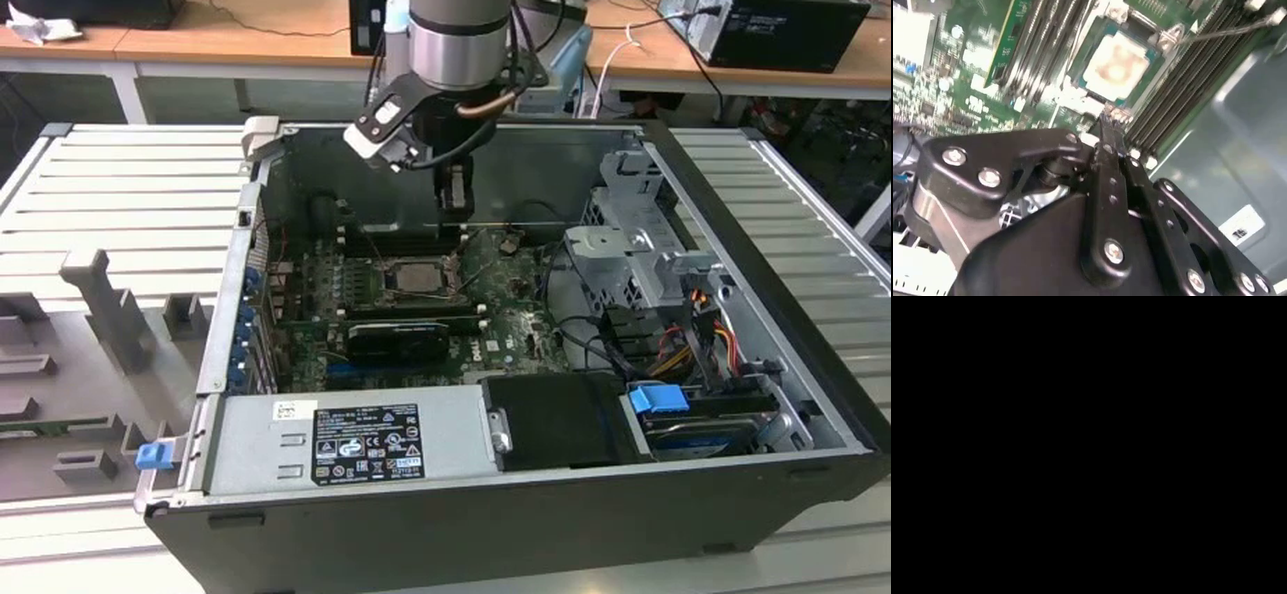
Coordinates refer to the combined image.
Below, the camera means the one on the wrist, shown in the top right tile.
The width across the chip seen at x=1114, y=64 works out to 0.043 m.
The distance between the lens and the chip seen at x=1114, y=64 is 0.194 m.
